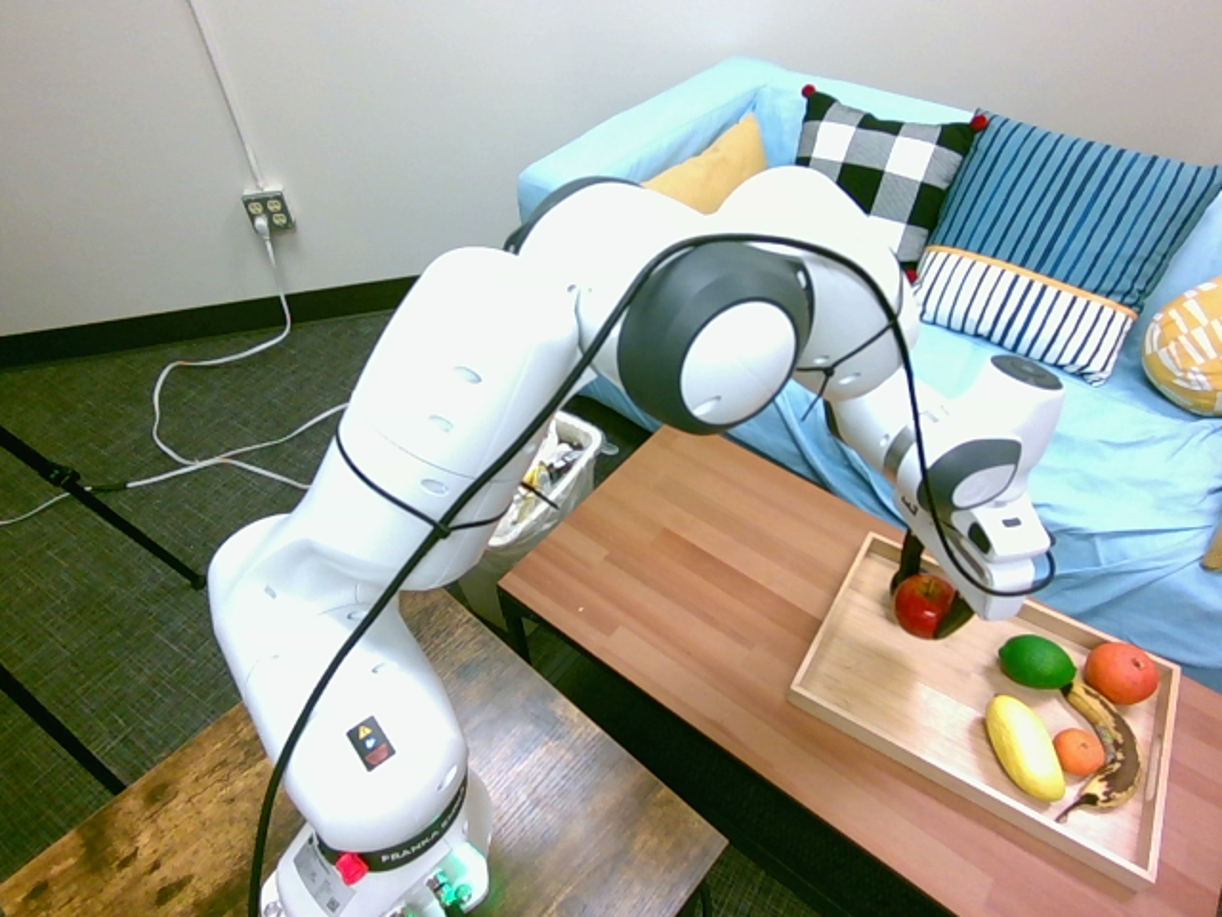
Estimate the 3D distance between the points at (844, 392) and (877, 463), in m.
0.208
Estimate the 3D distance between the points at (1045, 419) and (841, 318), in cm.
33.2
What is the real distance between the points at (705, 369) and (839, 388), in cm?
19.5
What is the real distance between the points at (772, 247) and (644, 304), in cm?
10.8
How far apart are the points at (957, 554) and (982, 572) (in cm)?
3.8
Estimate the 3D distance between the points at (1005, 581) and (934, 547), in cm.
11.1
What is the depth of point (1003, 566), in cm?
74.6
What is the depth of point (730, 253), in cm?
39.3
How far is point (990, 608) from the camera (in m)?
0.763
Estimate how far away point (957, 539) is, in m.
0.813
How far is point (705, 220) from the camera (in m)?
0.432
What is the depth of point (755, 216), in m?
0.463
